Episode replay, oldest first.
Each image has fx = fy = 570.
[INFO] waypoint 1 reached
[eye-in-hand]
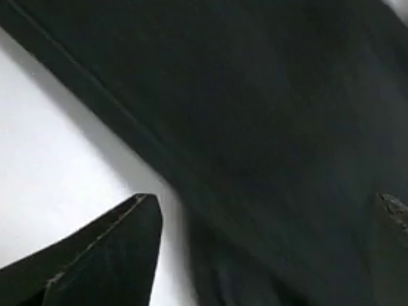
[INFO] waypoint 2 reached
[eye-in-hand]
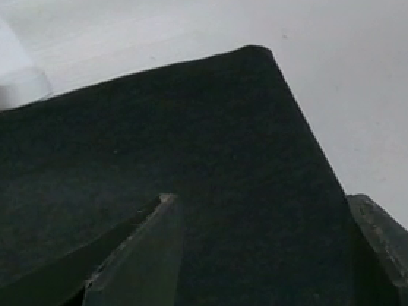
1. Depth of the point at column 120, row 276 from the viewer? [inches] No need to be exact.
The point at column 120, row 276 sits about 4 inches away.
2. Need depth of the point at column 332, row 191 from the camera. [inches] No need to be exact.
13 inches or so.
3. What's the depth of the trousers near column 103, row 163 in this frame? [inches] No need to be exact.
Depth: 12 inches.
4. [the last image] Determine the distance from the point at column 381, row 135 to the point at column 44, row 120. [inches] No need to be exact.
Approximately 9 inches.
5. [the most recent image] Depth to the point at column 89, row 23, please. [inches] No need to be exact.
15 inches.
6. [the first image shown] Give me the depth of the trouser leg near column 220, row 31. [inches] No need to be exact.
It's roughly 11 inches from the lens.
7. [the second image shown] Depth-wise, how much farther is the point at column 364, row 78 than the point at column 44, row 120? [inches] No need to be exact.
4 inches.
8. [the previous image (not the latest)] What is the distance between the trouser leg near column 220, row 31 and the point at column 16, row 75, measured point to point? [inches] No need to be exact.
Approximately 4 inches.
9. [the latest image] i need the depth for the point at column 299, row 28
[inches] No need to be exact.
Close to 17 inches.
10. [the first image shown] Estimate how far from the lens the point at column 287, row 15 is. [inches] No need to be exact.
Around 11 inches.
